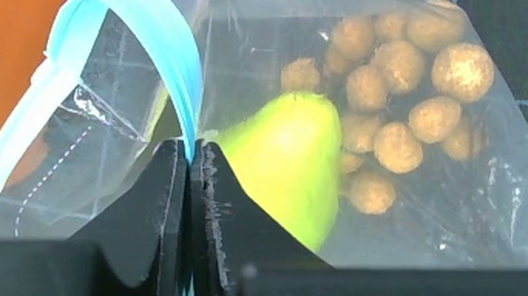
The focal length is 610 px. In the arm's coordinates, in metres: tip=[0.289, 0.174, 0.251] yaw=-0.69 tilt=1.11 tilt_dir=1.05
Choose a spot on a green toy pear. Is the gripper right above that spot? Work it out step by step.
Green toy pear: at (284, 151)
Spot straight below the gripper: (282, 177)
Error right in the image ≈ 0.000 m
Error up in the image ≈ 0.012 m
Image right, in the arm's axes = (cos(yaw), sin(yaw)) = (cos(-0.69), sin(-0.69)) = (0.771, -0.637)
Image up, in the arm's axes = (-sin(yaw), cos(yaw)) = (0.637, 0.771)
Move = error right × image right + error up × image up = 0.000 × (0.771, -0.637) + 0.012 × (0.637, 0.771) = (0.008, 0.009) m
Target = tip + move = (0.289, 0.174) + (0.008, 0.009) = (0.297, 0.183) m
Distance to move = √(0.008² + 0.009²) = 0.012 m
Lined up (within 0.02 m)? 0.012 < 0.02, so yes
